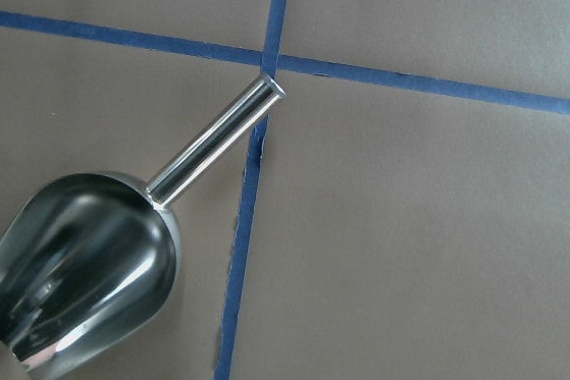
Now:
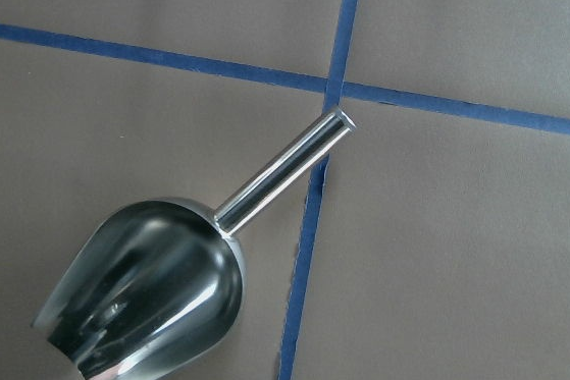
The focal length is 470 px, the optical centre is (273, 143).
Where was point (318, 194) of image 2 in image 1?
[256, 166]
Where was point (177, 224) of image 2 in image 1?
[110, 198]
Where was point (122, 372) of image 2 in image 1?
[60, 350]
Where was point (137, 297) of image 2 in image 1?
[71, 275]
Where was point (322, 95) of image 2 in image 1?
[258, 68]
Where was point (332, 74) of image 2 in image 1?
[268, 47]
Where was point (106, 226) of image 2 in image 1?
[35, 202]
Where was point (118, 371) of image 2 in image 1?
[55, 350]
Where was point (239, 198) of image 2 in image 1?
[171, 168]
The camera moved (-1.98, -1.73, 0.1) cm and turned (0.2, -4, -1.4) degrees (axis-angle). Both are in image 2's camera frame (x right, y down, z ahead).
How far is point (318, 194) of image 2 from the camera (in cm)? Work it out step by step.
Same point in image 1: (256, 166)
Lens distortion: small
Without the rotation = (256, 166) rotated by (-0.2, 4, 1.4) degrees = (288, 168)
Parallax in x = 288 − 318 = -30 px
Pixels from centre = 288 − 273 = 15 px
Depth = (focal length × move right − pixels from centre × move ahead) / parallax = (470 × (-1.98) − 15 × 0.1) / (-30) = (-930.6 − 1.5) / (-30) = -932.1 / (-30) = 31.1 cm
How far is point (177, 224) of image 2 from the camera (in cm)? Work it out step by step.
Same point in image 1: (110, 198)
Lens distortion: small
Without the rotation = (110, 198) rotated by (-0.2, 4, 1.4) degrees = (145, 195)
Parallax in x = 145 − 177 = -32 px
Pixels from centre = 145 − 273 = -128 px
Depth = (focal length × move right − pixels from centre × move ahead) / parallax = (470 × (-1.98) − (-128) × 0.1) / (-32) = (-930.6 − (-12.8)) / (-32) = -917.8 / (-32) = 28.7 cm
